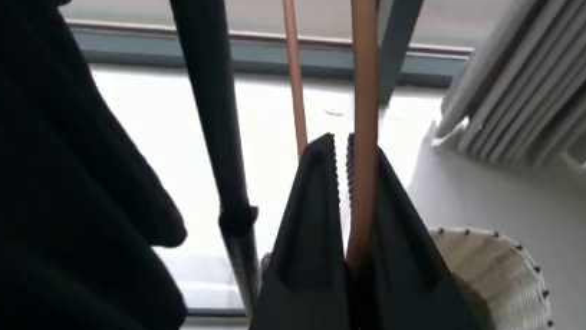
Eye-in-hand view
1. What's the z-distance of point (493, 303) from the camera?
That's 0.74 m.
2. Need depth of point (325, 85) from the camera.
The depth is 1.46 m.
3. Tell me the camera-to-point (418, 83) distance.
That's 1.42 m.
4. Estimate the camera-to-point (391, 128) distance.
Maybe 1.35 m.
